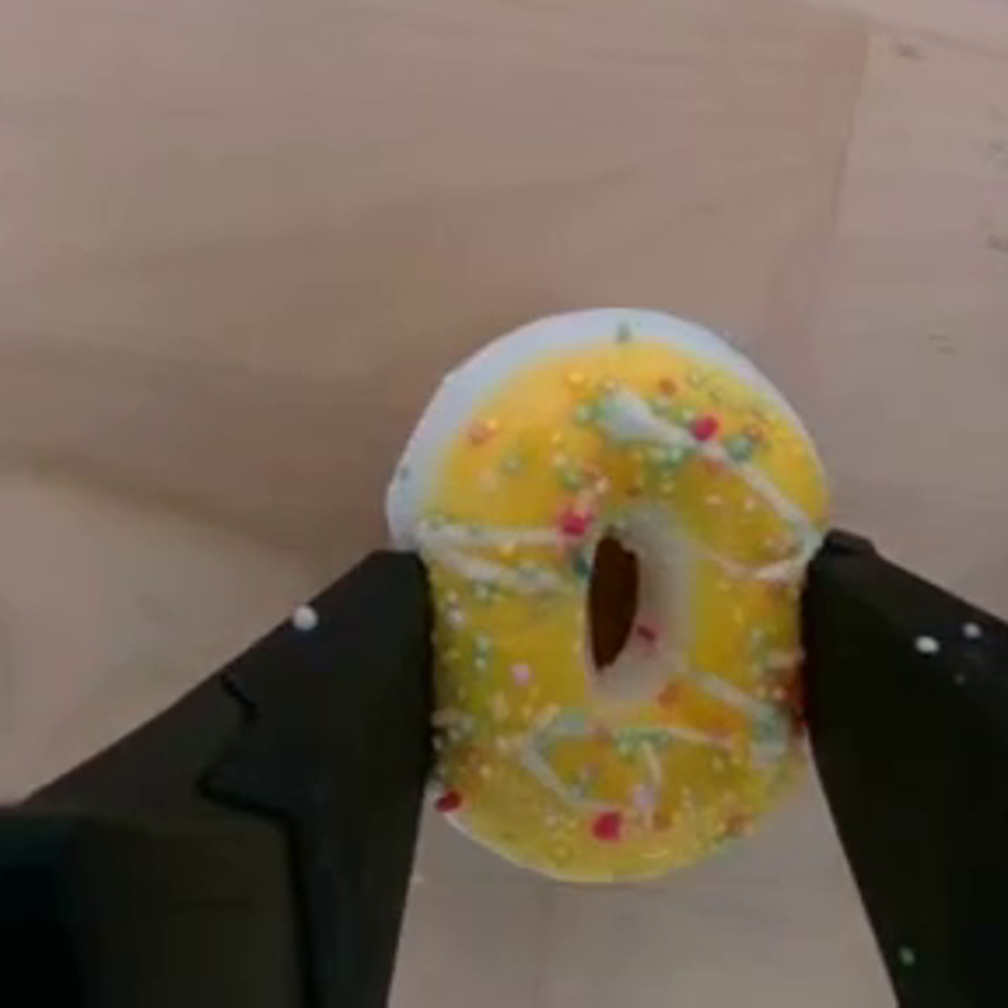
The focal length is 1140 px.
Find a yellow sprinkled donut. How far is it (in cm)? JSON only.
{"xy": [607, 442], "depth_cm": 9.7}
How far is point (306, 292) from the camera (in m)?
0.110
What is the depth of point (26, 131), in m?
0.105
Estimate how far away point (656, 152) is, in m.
0.116
